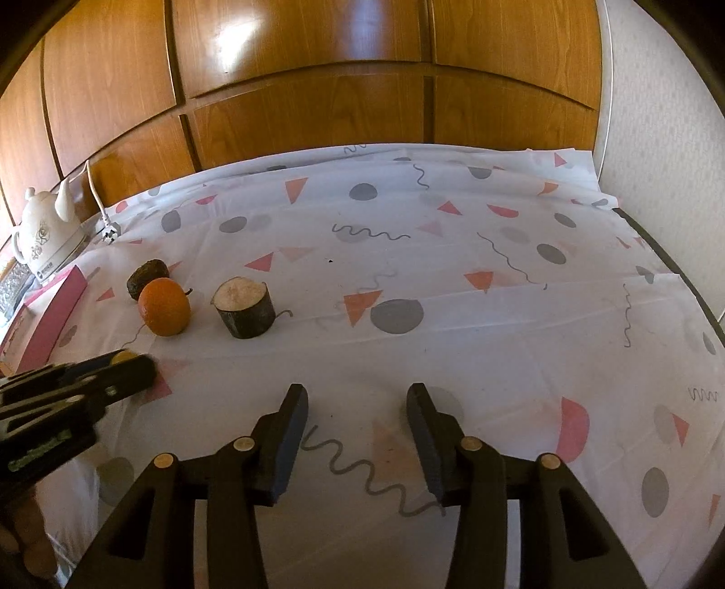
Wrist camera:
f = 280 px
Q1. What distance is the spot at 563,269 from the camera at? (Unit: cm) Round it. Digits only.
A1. 18

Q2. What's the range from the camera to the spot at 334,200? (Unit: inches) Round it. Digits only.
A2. 11

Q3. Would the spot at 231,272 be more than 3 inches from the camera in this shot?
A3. yes

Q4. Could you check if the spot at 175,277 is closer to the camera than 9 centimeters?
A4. no

